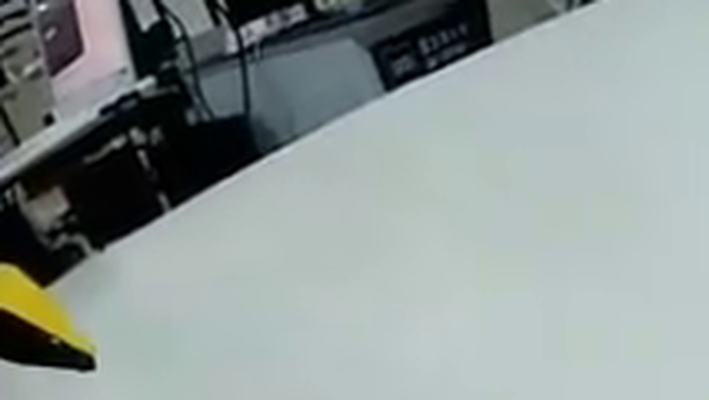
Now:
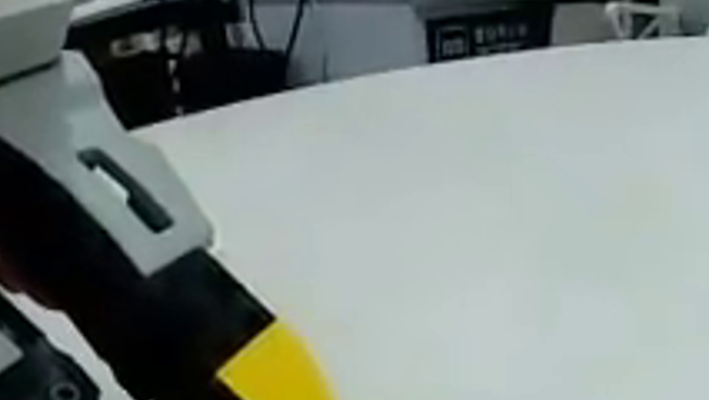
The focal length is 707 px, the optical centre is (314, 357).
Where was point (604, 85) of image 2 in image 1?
[534, 72]
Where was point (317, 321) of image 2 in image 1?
[323, 367]
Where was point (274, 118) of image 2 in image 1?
[248, 190]
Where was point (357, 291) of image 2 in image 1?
[352, 332]
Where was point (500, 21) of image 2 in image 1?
[439, 27]
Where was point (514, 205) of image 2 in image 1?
[472, 215]
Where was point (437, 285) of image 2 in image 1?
[418, 307]
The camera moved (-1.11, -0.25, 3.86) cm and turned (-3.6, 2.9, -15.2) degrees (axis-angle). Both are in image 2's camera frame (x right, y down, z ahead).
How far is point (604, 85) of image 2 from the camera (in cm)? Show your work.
In image 1: (534, 72)
Lens distortion: too large to triangulate
Estimated depth ≈ 57.0 cm
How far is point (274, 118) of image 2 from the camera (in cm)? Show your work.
In image 1: (248, 190)
Lens distortion: too large to triangulate
Estimated depth ≈ 55.1 cm
